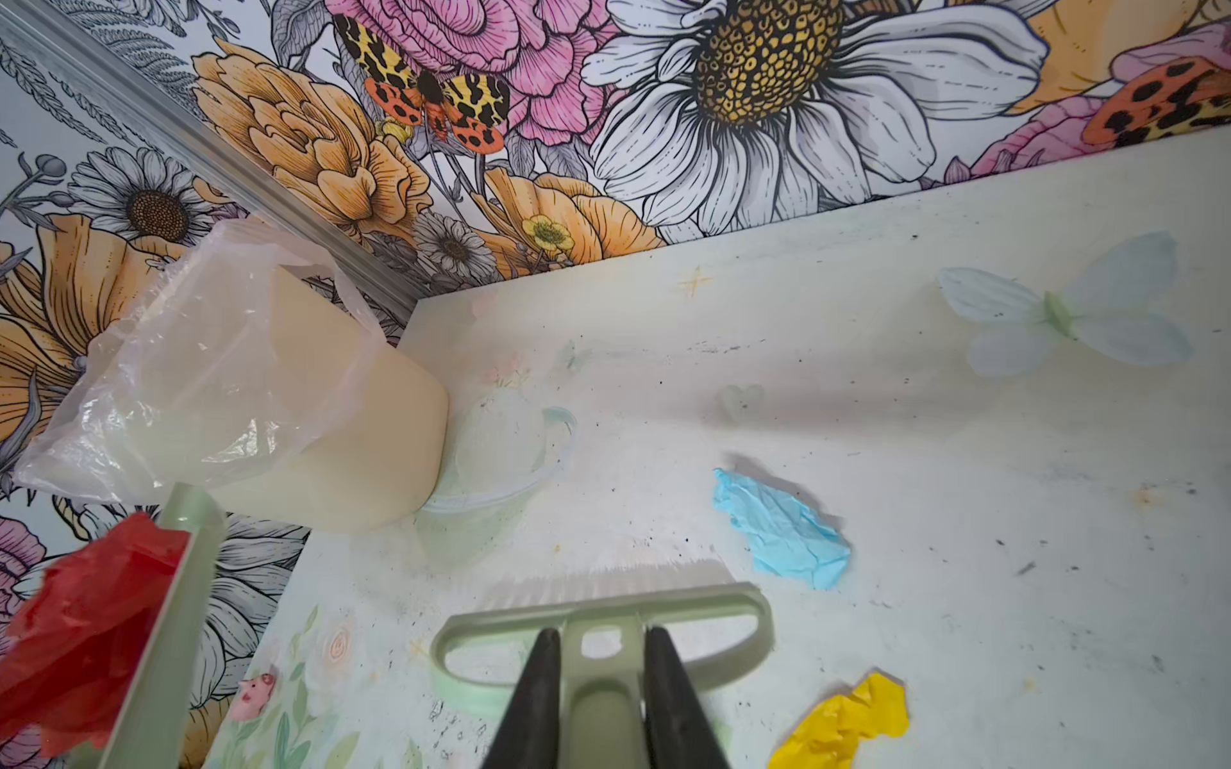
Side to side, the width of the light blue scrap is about 5.1 centimetres.
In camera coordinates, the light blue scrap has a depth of 26.6 centimetres.
